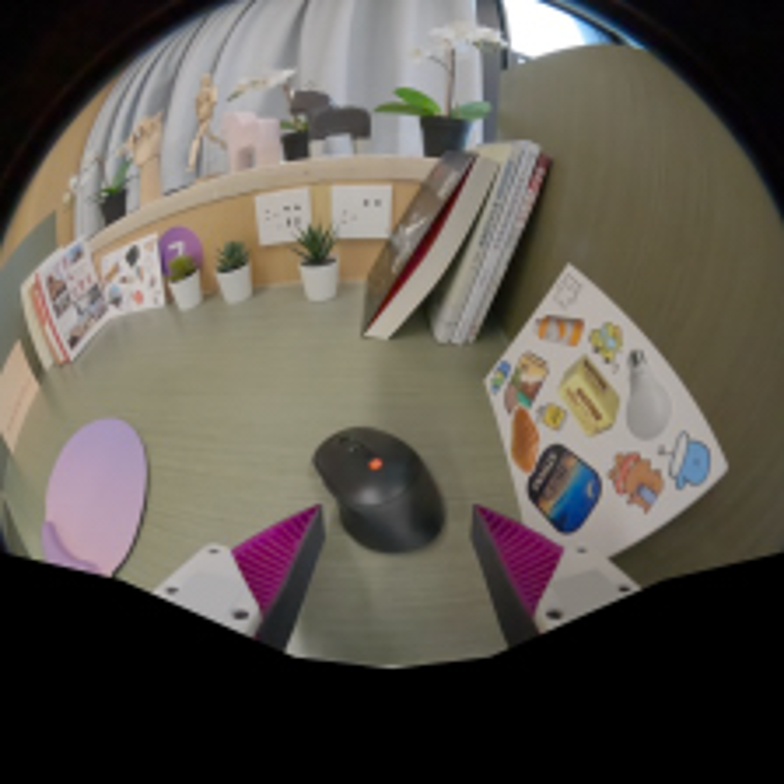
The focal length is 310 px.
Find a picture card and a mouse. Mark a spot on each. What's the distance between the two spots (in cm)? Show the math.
Picture card: pixel (603, 439), depth: about 15.8 cm
Mouse: pixel (386, 498), depth: about 18.3 cm
Difference across the image: about 14.2 cm
Depth difference = 18.3 - 15.8 = 2.5 cm
Total distance = sqrt(difference across the image^2 + depth difference^2) = sqrt(14.2^2 + 2.5^2) = 14.4 cm
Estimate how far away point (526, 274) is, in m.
0.31
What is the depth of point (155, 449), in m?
0.23
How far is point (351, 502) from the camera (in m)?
0.18
